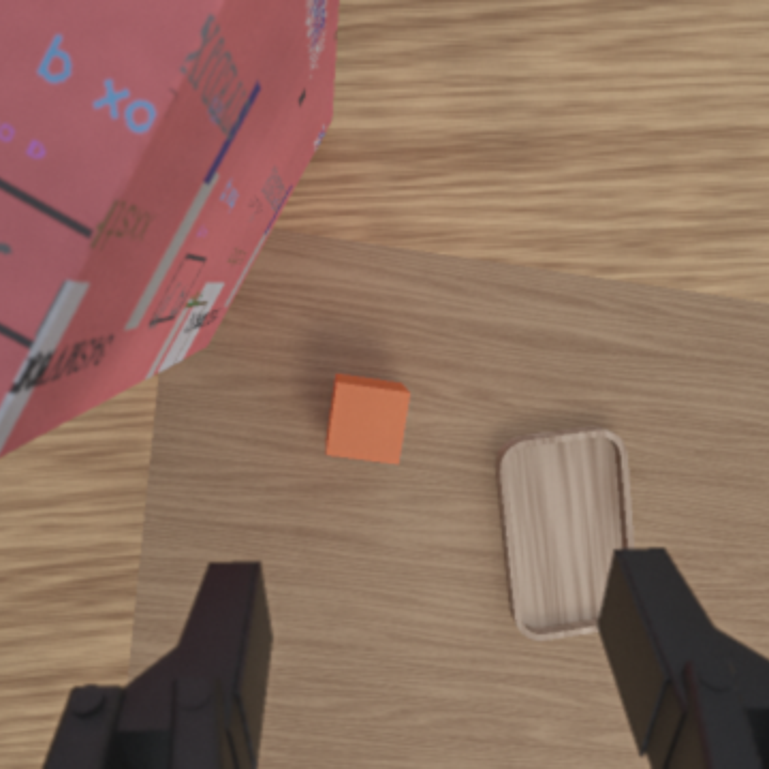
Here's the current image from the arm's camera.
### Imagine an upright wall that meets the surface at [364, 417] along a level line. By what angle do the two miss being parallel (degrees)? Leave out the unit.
90

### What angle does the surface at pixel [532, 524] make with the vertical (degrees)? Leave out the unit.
90

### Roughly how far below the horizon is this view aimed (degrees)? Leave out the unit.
81

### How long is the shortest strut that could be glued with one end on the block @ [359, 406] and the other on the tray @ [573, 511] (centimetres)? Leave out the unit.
5.4

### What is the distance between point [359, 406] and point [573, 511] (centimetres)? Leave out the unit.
13.2

